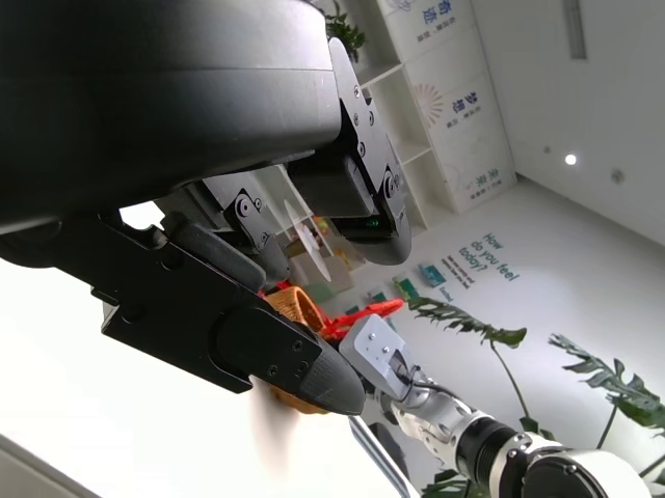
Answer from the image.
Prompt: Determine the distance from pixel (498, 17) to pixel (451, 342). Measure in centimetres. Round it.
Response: Around 252 centimetres.

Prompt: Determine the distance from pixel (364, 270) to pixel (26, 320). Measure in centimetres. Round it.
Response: Around 413 centimetres.

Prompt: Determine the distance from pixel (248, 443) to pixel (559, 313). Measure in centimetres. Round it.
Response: Around 297 centimetres.

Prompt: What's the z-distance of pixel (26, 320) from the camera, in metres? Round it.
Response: Looks like 0.24 metres.

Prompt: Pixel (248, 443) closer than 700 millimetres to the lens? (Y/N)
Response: Y

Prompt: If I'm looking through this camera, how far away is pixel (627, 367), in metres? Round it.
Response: Maybe 2.39 metres.

